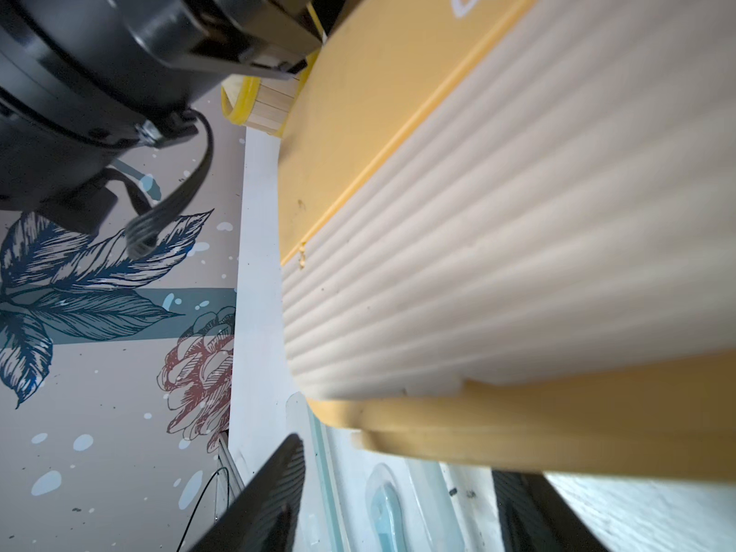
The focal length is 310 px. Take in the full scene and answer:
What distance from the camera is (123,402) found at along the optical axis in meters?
0.571

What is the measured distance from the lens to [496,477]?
0.086m

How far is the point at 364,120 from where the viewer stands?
0.358ft

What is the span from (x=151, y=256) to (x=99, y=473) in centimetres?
34.4

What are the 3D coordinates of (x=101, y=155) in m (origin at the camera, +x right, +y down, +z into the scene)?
(-0.096, -0.041, 0.121)

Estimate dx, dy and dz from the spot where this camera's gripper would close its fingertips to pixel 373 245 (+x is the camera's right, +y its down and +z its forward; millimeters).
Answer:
(-7, -59, 4)

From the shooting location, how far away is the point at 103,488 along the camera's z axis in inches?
22.28

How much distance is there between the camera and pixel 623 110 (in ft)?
0.150

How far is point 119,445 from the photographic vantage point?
57.2 cm

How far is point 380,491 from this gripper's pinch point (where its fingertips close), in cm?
15.3

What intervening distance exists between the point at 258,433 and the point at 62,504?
0.364 m

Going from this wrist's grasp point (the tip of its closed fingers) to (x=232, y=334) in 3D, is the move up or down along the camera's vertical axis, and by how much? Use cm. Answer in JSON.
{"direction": "down", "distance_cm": 6.1}

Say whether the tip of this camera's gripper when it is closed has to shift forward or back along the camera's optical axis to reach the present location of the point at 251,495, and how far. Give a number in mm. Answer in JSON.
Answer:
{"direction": "back", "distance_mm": 23}

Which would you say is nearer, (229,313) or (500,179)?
(500,179)

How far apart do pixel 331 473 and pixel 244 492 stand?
0.238 meters

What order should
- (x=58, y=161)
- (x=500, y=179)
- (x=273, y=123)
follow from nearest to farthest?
(x=500, y=179) → (x=58, y=161) → (x=273, y=123)

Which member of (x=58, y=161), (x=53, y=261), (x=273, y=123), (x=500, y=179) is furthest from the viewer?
(x=53, y=261)

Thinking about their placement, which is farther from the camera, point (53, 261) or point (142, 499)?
point (142, 499)

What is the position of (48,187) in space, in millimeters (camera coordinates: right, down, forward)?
(-115, -30, 123)

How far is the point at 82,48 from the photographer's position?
0.312ft

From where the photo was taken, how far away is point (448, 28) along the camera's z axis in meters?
0.077

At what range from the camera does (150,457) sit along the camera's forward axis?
1.955ft

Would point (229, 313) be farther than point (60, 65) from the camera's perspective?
Yes

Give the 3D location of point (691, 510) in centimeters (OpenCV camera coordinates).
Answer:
(10.6, 7.2, 9.2)

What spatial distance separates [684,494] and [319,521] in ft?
0.950

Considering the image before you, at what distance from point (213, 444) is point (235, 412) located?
0.477 ft

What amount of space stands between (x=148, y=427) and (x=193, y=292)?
23.3 cm
